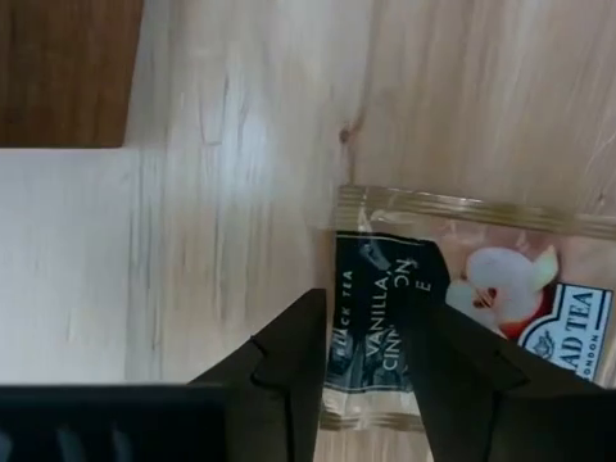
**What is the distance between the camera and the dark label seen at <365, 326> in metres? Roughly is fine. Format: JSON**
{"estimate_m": 0.09}

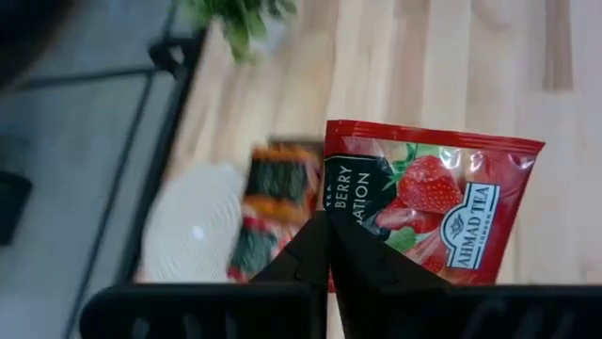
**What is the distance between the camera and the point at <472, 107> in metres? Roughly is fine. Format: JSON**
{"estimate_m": 0.31}

